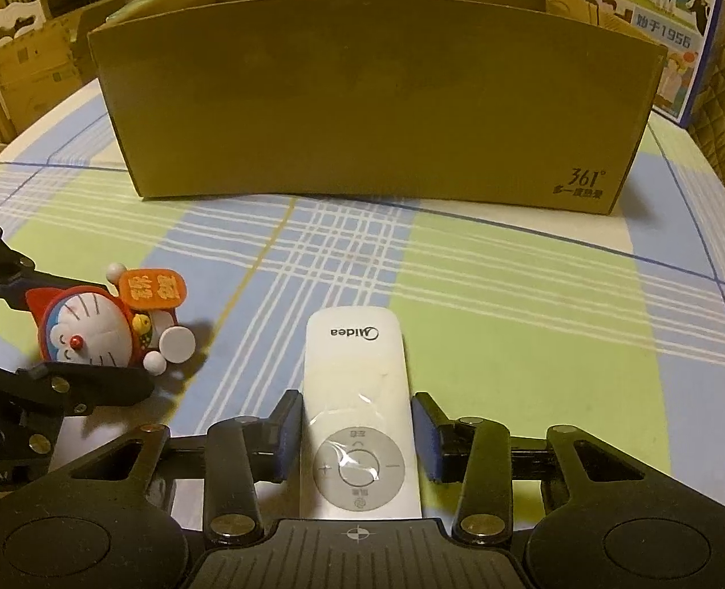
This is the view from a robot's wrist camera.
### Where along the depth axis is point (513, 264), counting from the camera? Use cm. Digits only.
23.1

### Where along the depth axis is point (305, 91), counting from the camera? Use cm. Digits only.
21.2

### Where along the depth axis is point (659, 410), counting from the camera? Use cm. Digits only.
16.6

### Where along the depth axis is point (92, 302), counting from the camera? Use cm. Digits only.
14.5

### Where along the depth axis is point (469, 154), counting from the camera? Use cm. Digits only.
23.8

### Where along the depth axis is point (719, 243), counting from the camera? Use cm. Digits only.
25.1

